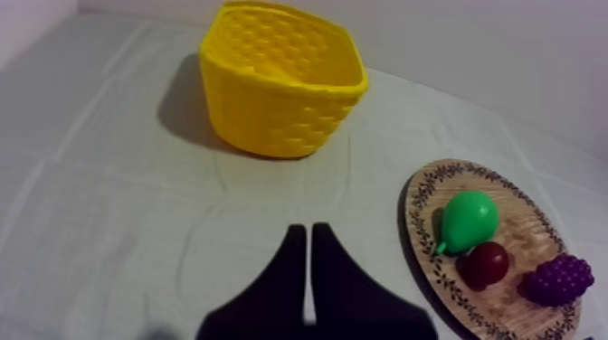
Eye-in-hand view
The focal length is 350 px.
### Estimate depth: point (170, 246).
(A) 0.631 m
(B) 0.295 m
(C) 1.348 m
B

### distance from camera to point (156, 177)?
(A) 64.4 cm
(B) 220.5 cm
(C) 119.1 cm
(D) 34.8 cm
D

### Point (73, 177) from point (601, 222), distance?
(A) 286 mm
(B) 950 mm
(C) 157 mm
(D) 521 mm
B

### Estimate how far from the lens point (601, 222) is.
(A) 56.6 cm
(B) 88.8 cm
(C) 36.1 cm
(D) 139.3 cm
A

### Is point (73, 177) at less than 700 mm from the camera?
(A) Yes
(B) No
A

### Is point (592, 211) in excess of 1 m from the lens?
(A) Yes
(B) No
B

